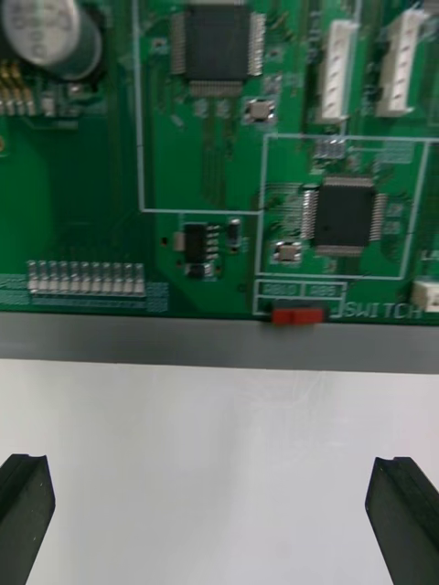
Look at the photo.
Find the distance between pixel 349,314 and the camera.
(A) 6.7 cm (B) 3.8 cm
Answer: (A)
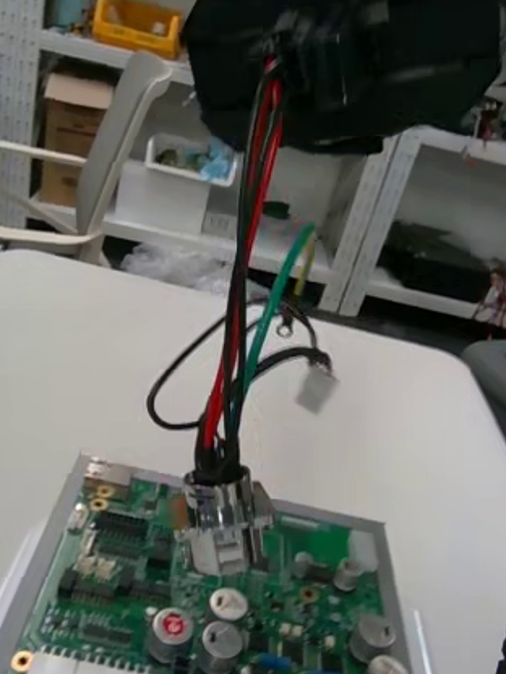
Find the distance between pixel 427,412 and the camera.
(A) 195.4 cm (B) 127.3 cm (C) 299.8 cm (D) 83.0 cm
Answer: (D)
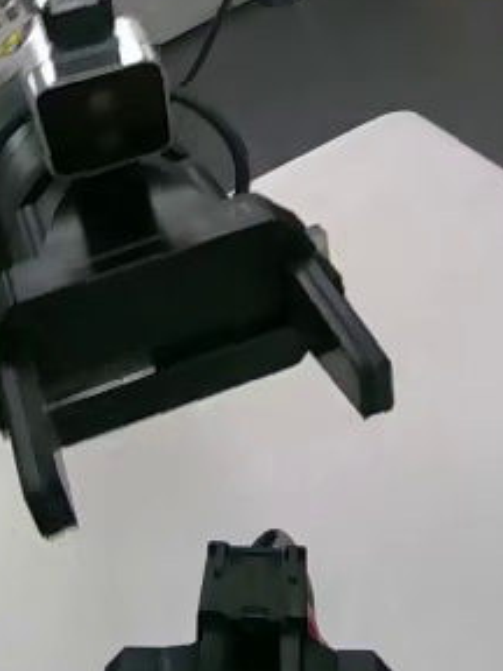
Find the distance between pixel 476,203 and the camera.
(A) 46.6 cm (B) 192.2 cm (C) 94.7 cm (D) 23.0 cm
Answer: (C)
